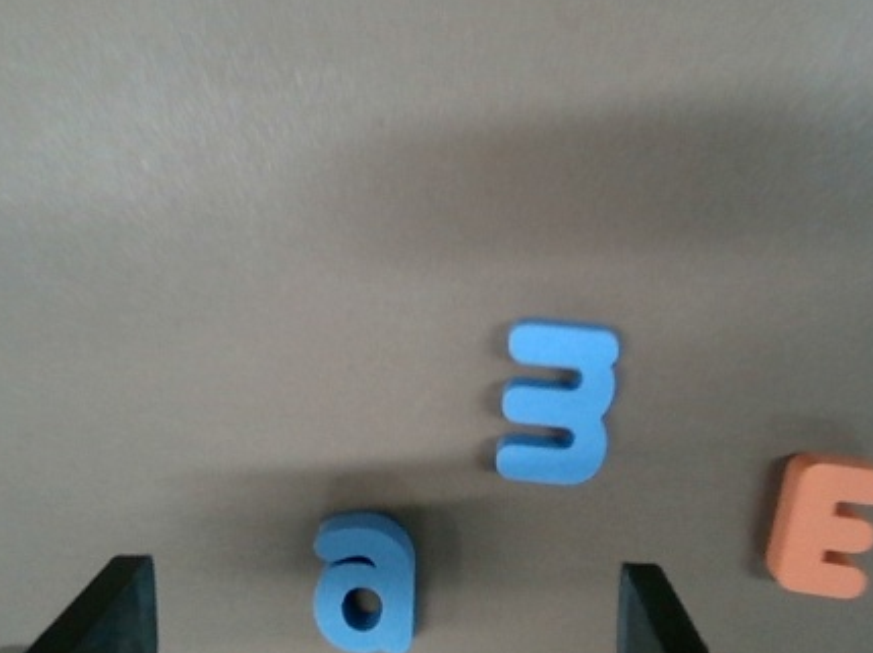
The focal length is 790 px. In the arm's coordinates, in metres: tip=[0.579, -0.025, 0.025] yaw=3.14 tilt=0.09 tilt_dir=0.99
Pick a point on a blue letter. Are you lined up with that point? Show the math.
Blue letter: pixel (365, 548)
Spot straight below the gripper: (397, 553)
Gap right in the image ≈ -0.007 m
Gap up in the image ≈ 0.001 m
Image right, in the arm's axes = (cos(yaw), sin(yaw)) = (cos(3.14), sin(3.14)) = (-1.000, 0.002)
Image up, in the arm's axes = (-sin(yaw), cos(yaw)) = (-0.002, -1.000)
Move = gap right × image right + gap up × image up = -0.007 × (-1.000, 0.002) + 0.001 × (-0.002, -1.000) = (0.007, -0.001) m
New position = tip + move = (0.579, -0.025) + (0.007, -0.001) = (0.586, -0.026) m
Length of the move = √(0.007² + (-0.001)²) = 0.007 m
Lined up (within 0.02 m)? 0.007 < 0.02, so yes
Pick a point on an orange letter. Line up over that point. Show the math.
Orange letter: pixel (819, 531)
Spot straight below the gripper: (397, 553)
Gap right in the image ≈ 0.098 m
Gap up in the image ≈ 0.004 m
Image right, in the arm's axes = (cos(yaw), sin(yaw)) = (cos(3.14), sin(3.14)) = (-1.000, 0.002)
Image up, in the arm's axes = (-sin(yaw), cos(yaw)) = (-0.002, -1.000)
Move = gap right × image right + gap up × image up = 0.098 × (-1.000, 0.002) + 0.004 × (-0.002, -1.000) = (-0.098, -0.004) m
New position = tip + move = (0.579, -0.025) + (-0.098, -0.004) = (0.481, -0.029) m
Length of the move = √((-0.098)² + (-0.004)²) = 0.098 m
Lined up before the move (within 0.02 m)? 0.098 ≥ 0.02, so no
